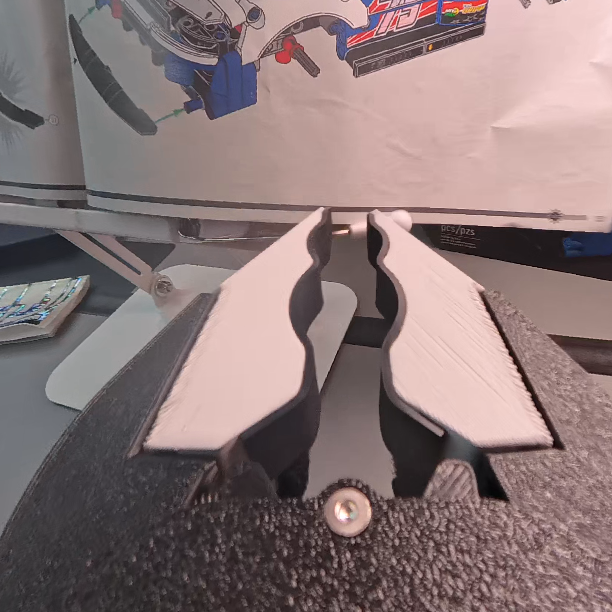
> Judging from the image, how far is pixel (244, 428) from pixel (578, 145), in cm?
The distance of pixel (244, 428) from pixel (578, 145) is about 14.7 cm.
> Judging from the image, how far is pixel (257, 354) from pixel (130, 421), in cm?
The distance of pixel (257, 354) from pixel (130, 421) is about 2.3 cm.
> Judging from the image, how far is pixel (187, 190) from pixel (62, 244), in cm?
The distance of pixel (187, 190) from pixel (62, 244) is about 43.2 cm.
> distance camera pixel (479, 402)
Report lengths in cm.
Pixel (479, 402) appears at a camera distance of 7.0 cm.
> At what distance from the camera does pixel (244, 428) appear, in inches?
From where the picture was taken, pixel (244, 428) is about 2.8 in away.
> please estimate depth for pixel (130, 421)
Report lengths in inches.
The distance from the camera to pixel (130, 421) is 2.9 in.
